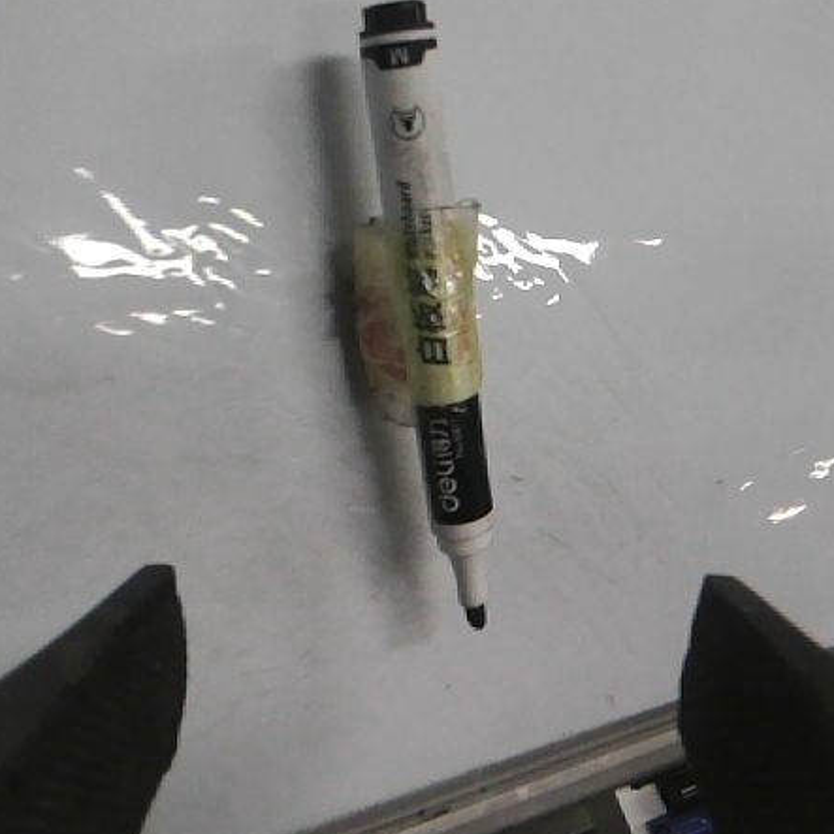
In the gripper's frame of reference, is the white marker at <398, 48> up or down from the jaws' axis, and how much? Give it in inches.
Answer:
It's 2.7 in up in the gripper's frame.
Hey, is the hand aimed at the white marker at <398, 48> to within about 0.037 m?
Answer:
no
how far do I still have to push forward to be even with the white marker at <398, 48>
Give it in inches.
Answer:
Close to 3.2 in.
